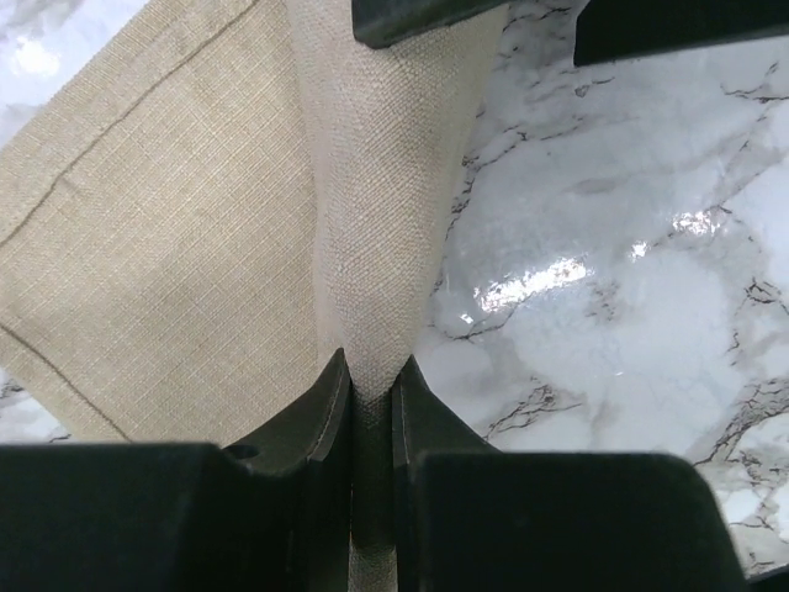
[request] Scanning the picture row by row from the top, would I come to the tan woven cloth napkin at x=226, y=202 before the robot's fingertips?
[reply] Yes.
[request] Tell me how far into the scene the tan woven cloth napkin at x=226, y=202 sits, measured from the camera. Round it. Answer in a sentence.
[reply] From the viewpoint of this photo, the tan woven cloth napkin at x=226, y=202 is 0.16 m away.
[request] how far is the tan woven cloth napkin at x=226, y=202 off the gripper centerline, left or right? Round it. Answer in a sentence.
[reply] I need to move sideways to line up with the tan woven cloth napkin at x=226, y=202, and the move is 0.05 m to the left.
